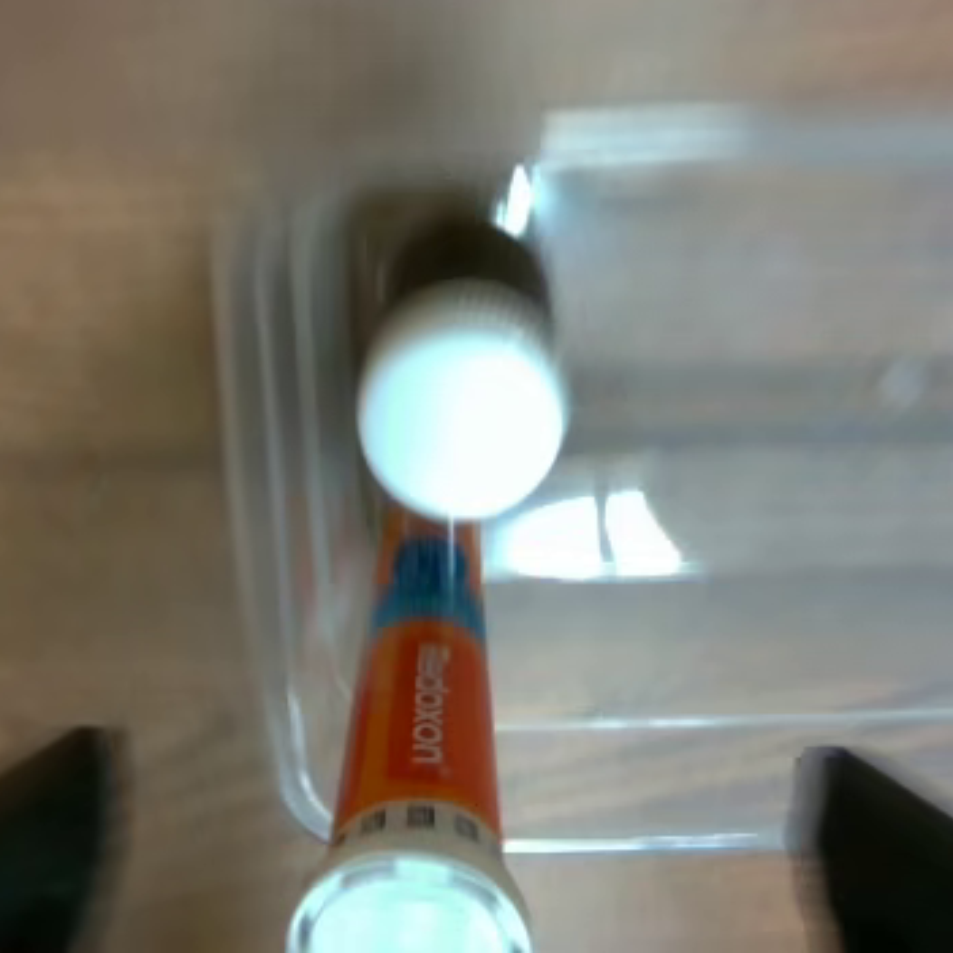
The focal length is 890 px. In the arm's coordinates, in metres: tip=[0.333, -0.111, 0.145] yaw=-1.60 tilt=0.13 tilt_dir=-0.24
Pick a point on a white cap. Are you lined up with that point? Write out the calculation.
White cap: at (462, 397)
Going straight down, the gripper lands at: (439, 411)
Error right in the picture ≈ 0.002 m
Error up in the picture ≈ 0.033 m
Picture right, in the arm's axes = (cos(yaw), sin(yaw)) = (cos(-1.60), sin(-1.60)) = (-0.029, -1.000)
Picture up, in the arm's axes = (-sin(yaw), cos(yaw)) = (1.000, -0.029)
Move = error right · picture right + error up · picture up = 0.002 · (-0.029, -1.000) + 0.033 · (1.000, -0.029) = (0.033, -0.003) m
Target = tip + move = (0.333, -0.111) + (0.033, -0.003) = (0.366, -0.114) m
Distance to move = √(0.033² + (-0.003)²) = 0.033 m
Lined up (within 0.02 m)? 0.033 ≥ 0.02, so no
